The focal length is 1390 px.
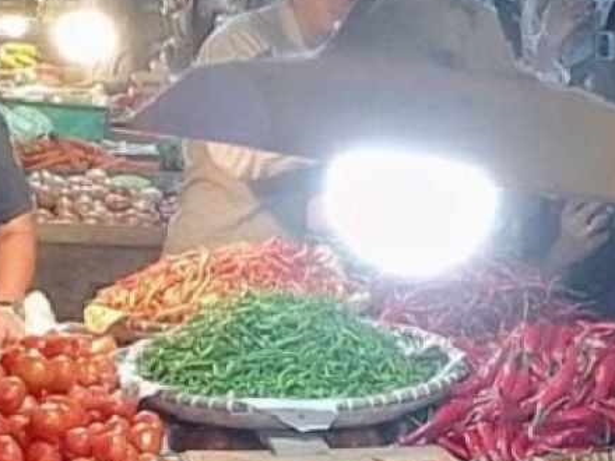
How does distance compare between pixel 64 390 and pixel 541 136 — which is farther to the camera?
pixel 64 390

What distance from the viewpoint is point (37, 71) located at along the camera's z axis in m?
15.5

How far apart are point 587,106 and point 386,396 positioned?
2.23 metres

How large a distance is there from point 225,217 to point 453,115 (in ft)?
13.6

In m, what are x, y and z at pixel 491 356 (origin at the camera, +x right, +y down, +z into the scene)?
(0.55, 0.38, 4.15)

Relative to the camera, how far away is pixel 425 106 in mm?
1654

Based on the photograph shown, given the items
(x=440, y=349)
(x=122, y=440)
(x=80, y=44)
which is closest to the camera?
(x=122, y=440)

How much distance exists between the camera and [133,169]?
922cm

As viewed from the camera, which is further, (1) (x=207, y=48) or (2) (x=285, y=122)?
(1) (x=207, y=48)

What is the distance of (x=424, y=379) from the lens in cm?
401

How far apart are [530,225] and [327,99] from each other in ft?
14.0

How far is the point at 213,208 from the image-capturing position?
18.9 ft

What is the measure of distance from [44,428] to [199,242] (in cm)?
242

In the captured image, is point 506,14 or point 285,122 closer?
point 285,122

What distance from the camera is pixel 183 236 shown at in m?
5.80

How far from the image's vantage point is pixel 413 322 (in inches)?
189

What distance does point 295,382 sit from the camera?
12.6 ft

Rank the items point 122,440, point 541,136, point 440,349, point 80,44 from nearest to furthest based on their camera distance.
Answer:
point 541,136 < point 122,440 < point 440,349 < point 80,44

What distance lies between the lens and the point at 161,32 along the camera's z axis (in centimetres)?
1865

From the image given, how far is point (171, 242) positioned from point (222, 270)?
0.89 meters

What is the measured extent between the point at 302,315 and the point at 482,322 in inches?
31.7

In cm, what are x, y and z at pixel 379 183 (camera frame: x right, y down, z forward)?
(14, -9, 279)

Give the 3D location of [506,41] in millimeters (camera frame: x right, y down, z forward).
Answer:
(244, -231, 1696)
